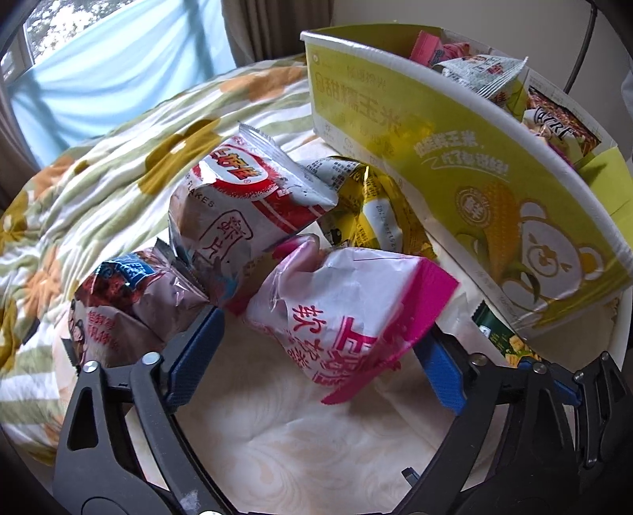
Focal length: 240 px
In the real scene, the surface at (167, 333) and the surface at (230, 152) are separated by 11 cm, point to point.
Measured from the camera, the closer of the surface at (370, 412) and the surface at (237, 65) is the surface at (370, 412).
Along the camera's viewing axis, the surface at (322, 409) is 13 cm out.
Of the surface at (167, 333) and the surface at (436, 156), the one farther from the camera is the surface at (436, 156).
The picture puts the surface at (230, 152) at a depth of 13 cm.
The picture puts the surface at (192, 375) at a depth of 7 cm.
